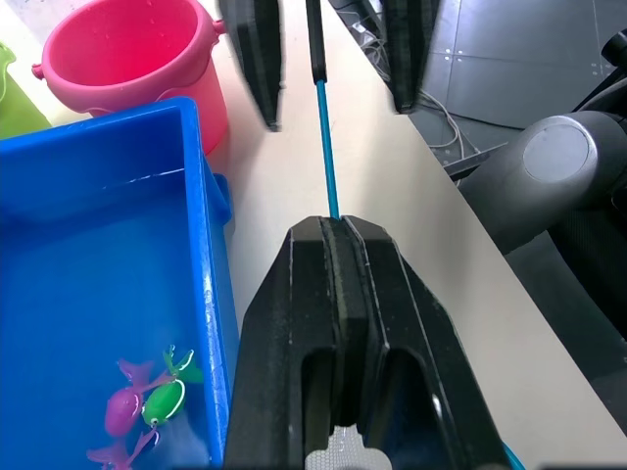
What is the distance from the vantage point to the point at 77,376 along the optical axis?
0.221 meters

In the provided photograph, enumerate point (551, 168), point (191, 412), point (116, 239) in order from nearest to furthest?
point (191, 412) < point (116, 239) < point (551, 168)

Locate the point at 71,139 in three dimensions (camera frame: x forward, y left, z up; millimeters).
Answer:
(241, 154, 60)

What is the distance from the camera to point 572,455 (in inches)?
8.19

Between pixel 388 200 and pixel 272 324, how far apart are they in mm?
250

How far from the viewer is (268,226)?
286 mm

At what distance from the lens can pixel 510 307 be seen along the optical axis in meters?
0.252

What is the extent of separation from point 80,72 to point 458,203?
0.297m

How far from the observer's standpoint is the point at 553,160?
1.201 feet

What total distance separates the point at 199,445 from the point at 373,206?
0.640ft

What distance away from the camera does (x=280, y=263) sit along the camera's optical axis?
69 mm

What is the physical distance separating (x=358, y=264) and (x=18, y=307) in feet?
0.909

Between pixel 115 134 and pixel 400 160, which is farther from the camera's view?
pixel 400 160

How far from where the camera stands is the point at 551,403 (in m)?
0.221

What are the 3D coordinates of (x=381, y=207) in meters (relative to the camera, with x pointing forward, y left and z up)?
(0.295, -0.052, 0.020)

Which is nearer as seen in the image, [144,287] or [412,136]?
[144,287]

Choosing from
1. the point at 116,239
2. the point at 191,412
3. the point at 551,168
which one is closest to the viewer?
the point at 191,412

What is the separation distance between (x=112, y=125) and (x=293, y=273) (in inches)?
8.91

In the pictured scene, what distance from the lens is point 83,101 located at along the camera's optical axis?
0.786ft

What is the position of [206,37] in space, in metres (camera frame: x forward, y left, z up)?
(0.253, 0.072, 0.130)

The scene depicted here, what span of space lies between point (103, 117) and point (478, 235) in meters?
0.268

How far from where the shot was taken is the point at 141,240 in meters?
0.268
